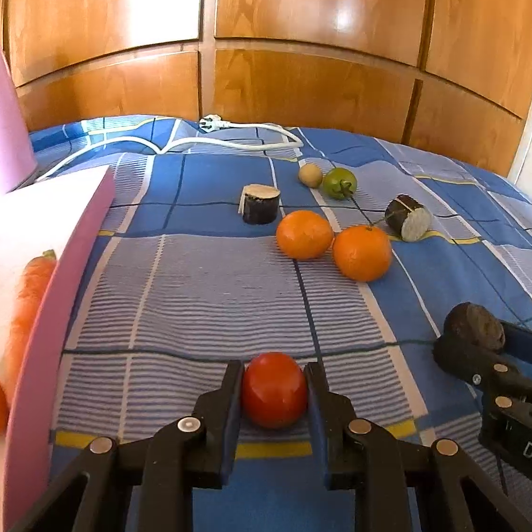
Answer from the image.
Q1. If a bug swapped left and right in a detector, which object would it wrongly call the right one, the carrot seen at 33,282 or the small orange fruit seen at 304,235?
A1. the carrot

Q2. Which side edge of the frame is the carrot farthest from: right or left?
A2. right

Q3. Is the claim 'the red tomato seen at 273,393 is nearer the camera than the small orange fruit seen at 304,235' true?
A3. yes

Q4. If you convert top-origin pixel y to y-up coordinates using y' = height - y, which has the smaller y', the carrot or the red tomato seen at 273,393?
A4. the red tomato

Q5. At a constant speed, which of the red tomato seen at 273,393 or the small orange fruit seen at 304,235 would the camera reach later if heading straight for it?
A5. the small orange fruit

